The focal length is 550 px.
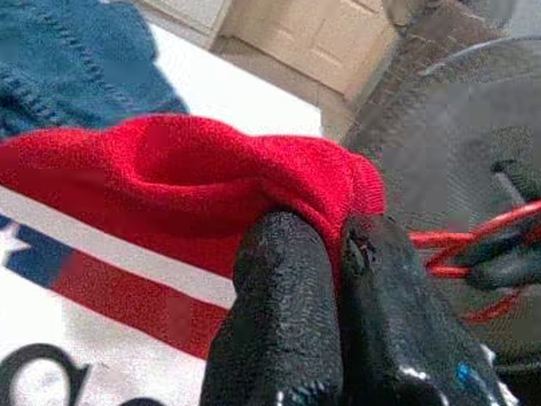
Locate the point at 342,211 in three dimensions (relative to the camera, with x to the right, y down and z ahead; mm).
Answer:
(12, 1, 89)

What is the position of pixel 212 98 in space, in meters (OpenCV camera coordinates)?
(-0.061, -0.111, 0.580)

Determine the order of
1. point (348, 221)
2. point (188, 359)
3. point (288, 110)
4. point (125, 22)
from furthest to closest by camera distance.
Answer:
point (288, 110), point (125, 22), point (188, 359), point (348, 221)

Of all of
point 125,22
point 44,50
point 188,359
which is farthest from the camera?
point 125,22

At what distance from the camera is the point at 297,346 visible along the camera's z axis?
0.059m

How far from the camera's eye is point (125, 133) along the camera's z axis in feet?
0.417

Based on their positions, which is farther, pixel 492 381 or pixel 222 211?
pixel 222 211

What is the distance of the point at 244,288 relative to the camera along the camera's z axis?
0.234ft

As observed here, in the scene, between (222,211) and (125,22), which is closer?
(222,211)

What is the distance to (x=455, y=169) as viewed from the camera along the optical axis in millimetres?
662

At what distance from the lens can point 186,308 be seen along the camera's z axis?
0.133 m

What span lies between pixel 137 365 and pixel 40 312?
0.089 feet

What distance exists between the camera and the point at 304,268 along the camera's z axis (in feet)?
0.232

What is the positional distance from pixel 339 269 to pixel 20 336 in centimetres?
9.3

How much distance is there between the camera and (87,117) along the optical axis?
36.7cm

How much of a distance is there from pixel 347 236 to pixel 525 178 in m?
0.272

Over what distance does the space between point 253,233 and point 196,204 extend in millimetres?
28

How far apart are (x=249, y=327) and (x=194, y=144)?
0.174ft

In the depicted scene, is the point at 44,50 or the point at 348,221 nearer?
the point at 348,221

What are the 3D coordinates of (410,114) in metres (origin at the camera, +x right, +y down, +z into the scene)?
(0.175, -0.110, 0.674)

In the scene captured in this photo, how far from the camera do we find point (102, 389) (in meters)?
0.131

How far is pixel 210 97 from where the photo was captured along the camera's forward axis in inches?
22.87
